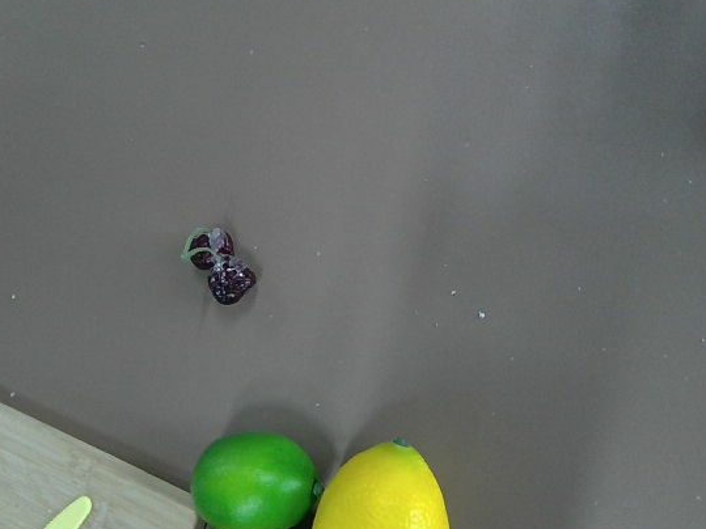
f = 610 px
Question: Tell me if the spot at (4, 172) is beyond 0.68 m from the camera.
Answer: No.

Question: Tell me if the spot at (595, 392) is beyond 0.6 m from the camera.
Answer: No.

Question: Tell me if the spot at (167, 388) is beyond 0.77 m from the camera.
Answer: No.

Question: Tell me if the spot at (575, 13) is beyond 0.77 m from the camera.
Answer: No.

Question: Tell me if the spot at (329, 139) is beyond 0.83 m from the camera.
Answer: No.

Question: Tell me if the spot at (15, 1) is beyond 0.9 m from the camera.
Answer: No.

